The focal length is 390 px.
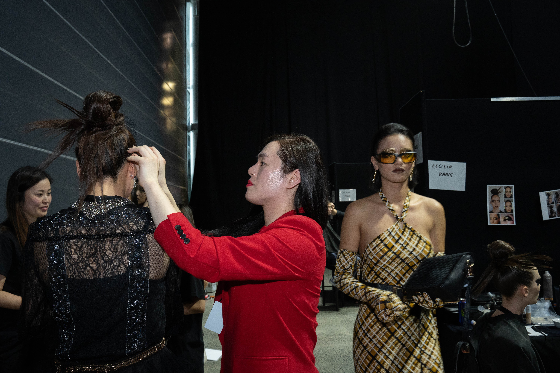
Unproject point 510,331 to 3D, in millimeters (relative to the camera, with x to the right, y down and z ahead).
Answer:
(1241, 779, 2102)

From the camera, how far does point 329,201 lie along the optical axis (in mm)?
1531

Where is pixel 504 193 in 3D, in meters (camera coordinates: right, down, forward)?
(1.54, 0.05, 2.67)

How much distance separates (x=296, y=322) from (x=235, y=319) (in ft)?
0.64

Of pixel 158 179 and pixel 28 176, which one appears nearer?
pixel 158 179

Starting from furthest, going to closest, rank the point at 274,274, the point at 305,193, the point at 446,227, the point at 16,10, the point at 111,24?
the point at 111,24 → the point at 446,227 → the point at 16,10 → the point at 305,193 → the point at 274,274

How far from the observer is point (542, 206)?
2.66 m

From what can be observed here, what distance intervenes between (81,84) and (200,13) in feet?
18.0

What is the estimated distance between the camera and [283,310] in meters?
1.22

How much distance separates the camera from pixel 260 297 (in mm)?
1229

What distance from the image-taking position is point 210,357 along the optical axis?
13.5 feet

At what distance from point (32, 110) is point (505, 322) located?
9.04ft

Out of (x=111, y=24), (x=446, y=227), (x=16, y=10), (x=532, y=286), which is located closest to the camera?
(x=16, y=10)

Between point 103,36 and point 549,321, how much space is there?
368 cm

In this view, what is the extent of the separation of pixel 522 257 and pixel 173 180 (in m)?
4.94

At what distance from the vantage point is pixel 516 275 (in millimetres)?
2213

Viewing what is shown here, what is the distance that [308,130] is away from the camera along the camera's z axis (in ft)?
24.5

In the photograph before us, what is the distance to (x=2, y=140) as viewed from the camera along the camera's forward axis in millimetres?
1722

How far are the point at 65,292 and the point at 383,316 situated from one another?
119 cm

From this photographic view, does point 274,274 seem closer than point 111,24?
Yes

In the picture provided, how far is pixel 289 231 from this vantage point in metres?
1.16

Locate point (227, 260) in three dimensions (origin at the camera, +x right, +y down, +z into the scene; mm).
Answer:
(-140, 198, 1047)

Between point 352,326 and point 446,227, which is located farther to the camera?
point 352,326
